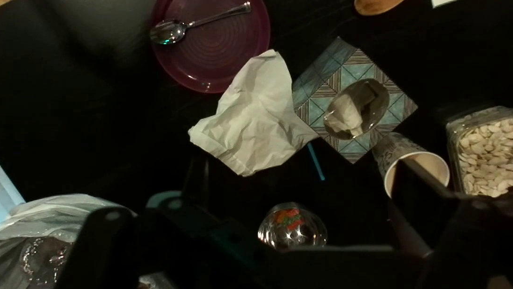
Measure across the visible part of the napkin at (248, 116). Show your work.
True size ~ 16.2 cm
Endpoints: (227, 88), (284, 162)
Apparent size = sqrt((284 - 227)**2 + (162 - 88)**2) = 93 px
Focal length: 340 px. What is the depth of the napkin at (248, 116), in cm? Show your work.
Depth = focal length * true size / apparent size = 340 * 16.2 / 93 = 59.2 cm
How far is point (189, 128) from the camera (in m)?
0.612
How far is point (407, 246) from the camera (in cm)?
60.5
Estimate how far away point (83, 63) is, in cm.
58.2
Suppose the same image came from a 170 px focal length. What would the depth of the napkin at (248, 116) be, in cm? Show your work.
Depth = focal length * true size / apparent size = 170 * 16.2 / 93 = 29.6 cm
